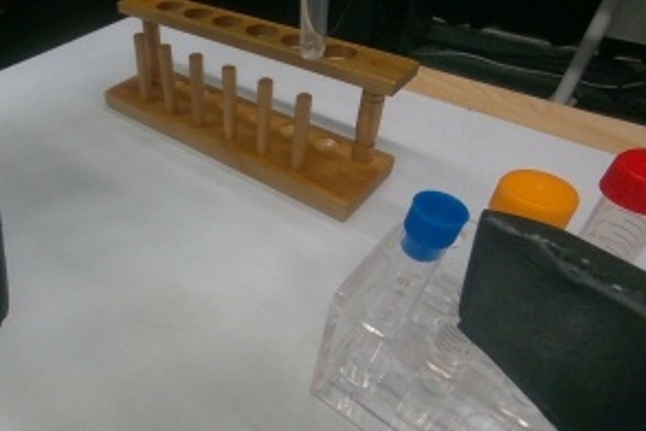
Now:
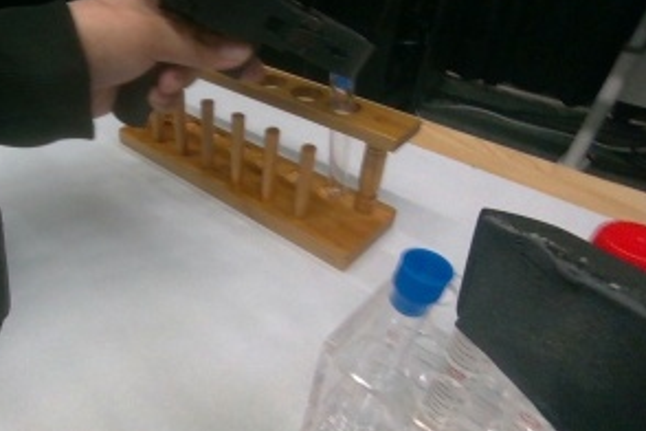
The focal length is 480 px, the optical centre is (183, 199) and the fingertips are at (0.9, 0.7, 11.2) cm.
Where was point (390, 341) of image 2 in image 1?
[400, 289]
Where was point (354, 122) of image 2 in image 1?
[349, 67]
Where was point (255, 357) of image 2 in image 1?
[261, 314]
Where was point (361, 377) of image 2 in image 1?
[372, 325]
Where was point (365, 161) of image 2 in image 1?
[362, 108]
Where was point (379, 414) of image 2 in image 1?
[389, 361]
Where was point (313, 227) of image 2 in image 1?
[310, 179]
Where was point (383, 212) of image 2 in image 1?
[381, 160]
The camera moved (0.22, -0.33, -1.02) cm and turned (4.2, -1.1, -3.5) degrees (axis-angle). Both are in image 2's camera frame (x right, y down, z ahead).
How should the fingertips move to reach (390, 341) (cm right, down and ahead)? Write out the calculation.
In image 1: (400, 289)
Lens distortion: small
Without the rotation = (400, 289) rotated by (-4.2, 1.1, 3.5) degrees = (408, 341)
Parallax in x = 408 − 390 = 18 px
Pixels from centre = 408 − 183 = 225 px
Depth = (focal length × move right − pixels from centre × move ahead) / parallax = (480 × 0.22 − 225 × (-1.02)) / 18 = (105.6 − (-229.5)) / 18 = 335.1 / 18 = 18.6 cm
Right of the camera = (x − centre x) × depth / focal length = (390 − 183) × 18.6 / 480 = 8.0 cm
Down from the camera = (y − centre y) × depth / focal length = (341 − 199) × 18.6 / 480 = 5.5 cm
Offset = (right, down, depth) − fingertips = (8.0, 5.5, 18.6) − (0.9, 0.7, 11.2) = (7.1, 4.8, 7.4) cm
Between the fingers? no
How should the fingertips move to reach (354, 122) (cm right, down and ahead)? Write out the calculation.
In image 1: (349, 67)
Lens distortion: small
Without the rotation = (349, 67) rotated by (-4.2, 1.1, 3.5) degrees = (363, 114)
Parallax in x = 363 − 354 = 9 px, too small to triangulate
Depth by eye ≈ 29.8 cm
Right of the camera = (x − centre x) × depth / focal length = (354 − 183) × 29.8 / 480 = 10.6 cm
Down from the camera = (y − centre y) × depth / focal length = (122 − 199) × 29.8 / 480 = -4.8 cm
Offset = (right, down, depth) − fingertips = (10.6, -4.8, 29.8) − (0.9, 0.7, 11.2) = (9.7, -5.5, 18.6) cm
Between the fingers? no
